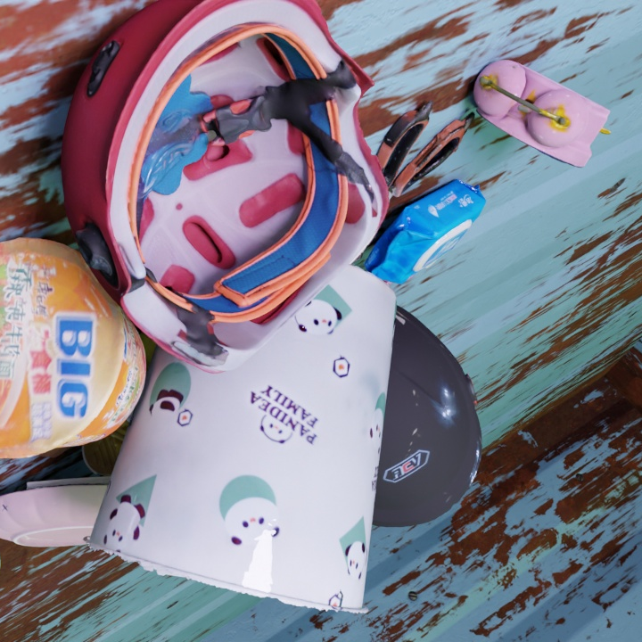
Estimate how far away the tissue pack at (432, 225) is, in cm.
92.0
